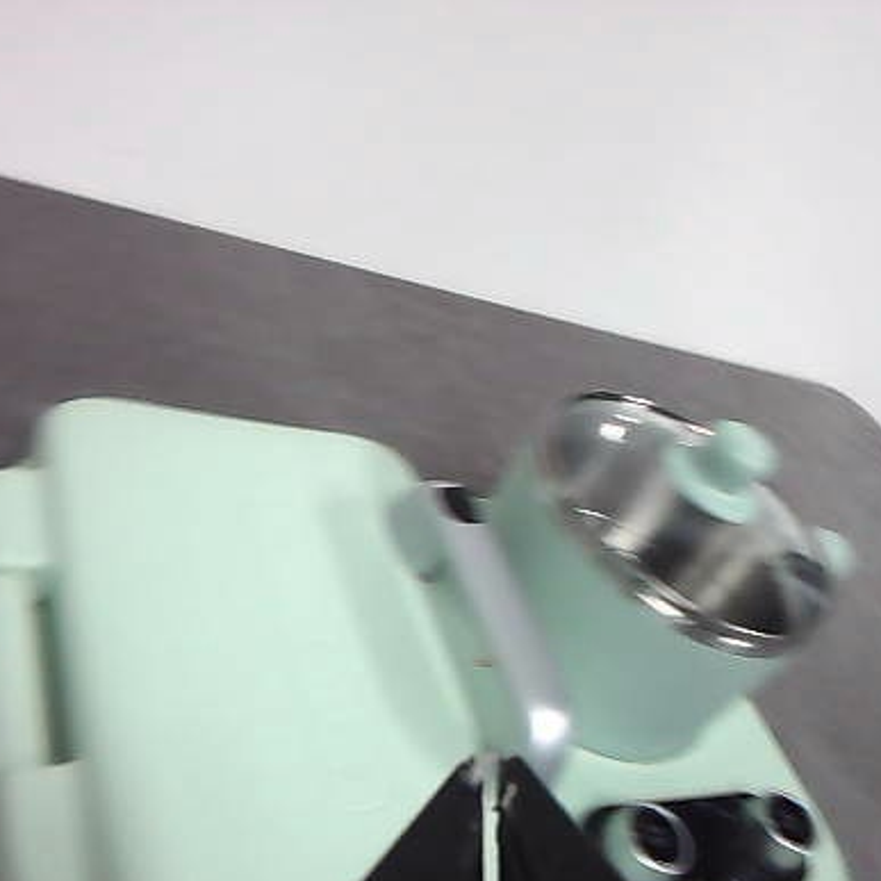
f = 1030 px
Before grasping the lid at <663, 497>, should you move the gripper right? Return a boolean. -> True
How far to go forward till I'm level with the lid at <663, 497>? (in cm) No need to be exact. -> 33
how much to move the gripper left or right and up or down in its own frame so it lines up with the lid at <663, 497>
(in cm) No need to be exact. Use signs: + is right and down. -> 7, 7
